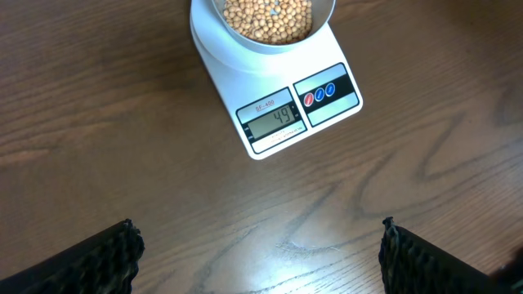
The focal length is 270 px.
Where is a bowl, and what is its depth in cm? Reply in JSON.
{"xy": [260, 46], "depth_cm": 24.3}
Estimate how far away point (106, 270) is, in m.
0.080
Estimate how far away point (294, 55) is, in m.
0.297
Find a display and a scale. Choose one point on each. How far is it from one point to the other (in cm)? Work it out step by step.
Display: pixel (276, 118), depth ~ 30.3 cm
Scale: pixel (289, 92), depth ~ 30.4 cm
Offset in the image plane ~ 3.4 cm
Depth offset = 30.4 - 30.3 = 0.1 cm
Distance = sqrt(offset in the image plane**2 + depth offset**2) = sqrt(3.4**2 + 0.1**2) = 3.4 cm
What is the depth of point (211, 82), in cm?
31.6
